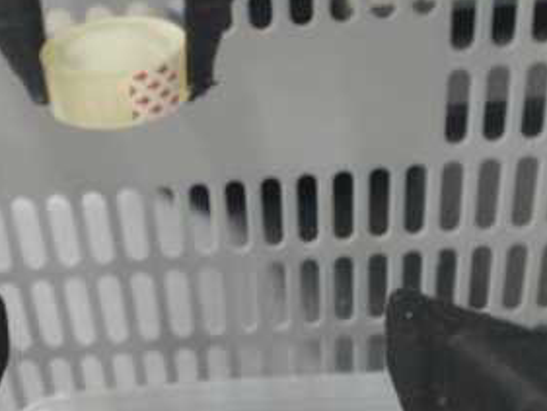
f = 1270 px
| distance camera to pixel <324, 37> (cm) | 42.0 |
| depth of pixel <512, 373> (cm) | 12.0 |
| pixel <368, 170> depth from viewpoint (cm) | 44.2 |
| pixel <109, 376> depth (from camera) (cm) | 46.2 |
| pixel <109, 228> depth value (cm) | 43.8 |
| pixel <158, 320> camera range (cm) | 44.9 |
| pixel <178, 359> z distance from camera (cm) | 48.0 |
